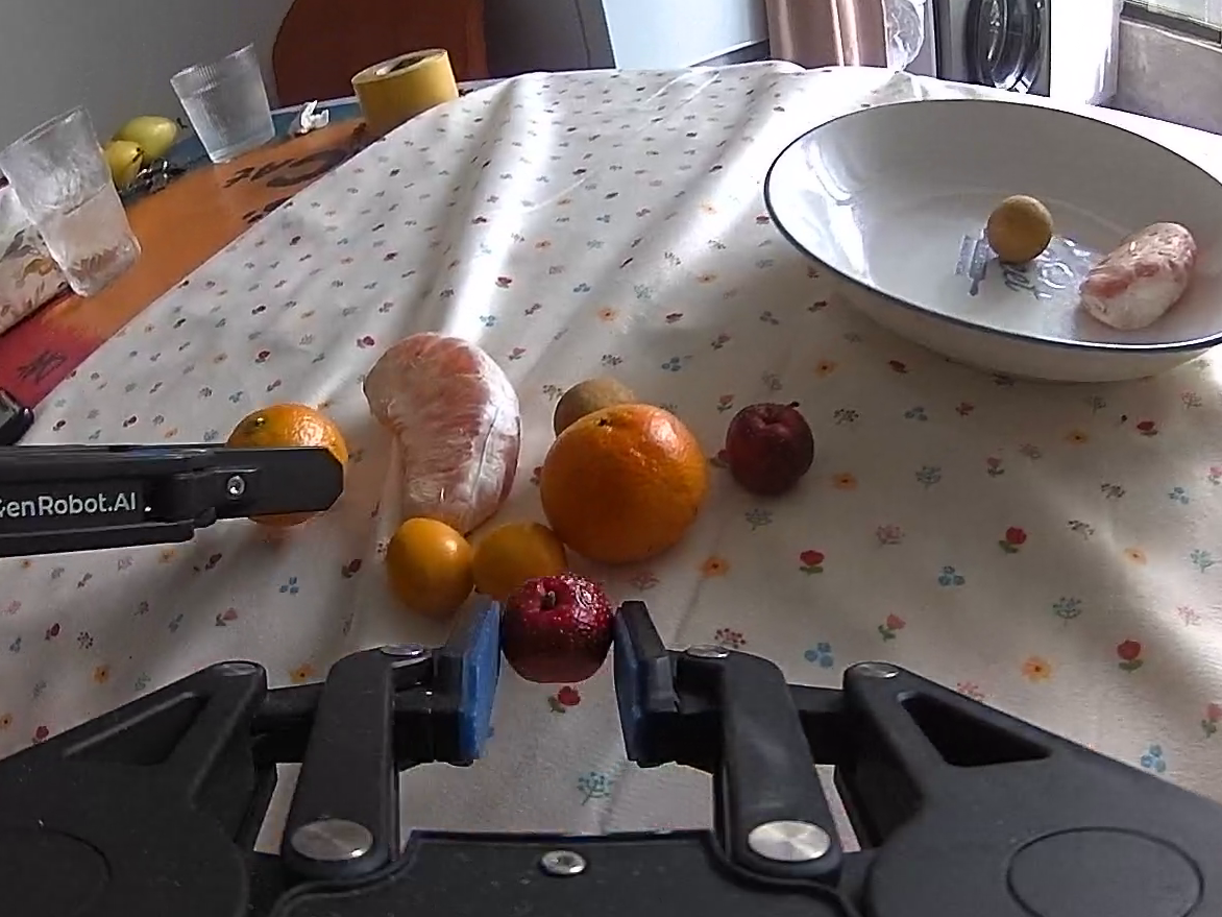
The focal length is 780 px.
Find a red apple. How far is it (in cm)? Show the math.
Pixel: (554, 628)
Edges: (557, 575), (557, 683)
Size in the image = 683 − 575 = 108 px
Real size ≈ 1.9 cm
Distance from the camera = focal length × real size / size in the image = 780 × 1.9 / 108 = 13.7 cm
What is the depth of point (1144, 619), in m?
0.15
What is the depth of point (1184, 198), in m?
0.24
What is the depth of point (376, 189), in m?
0.47
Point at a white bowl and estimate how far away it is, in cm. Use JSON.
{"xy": [890, 195], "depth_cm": 30.8}
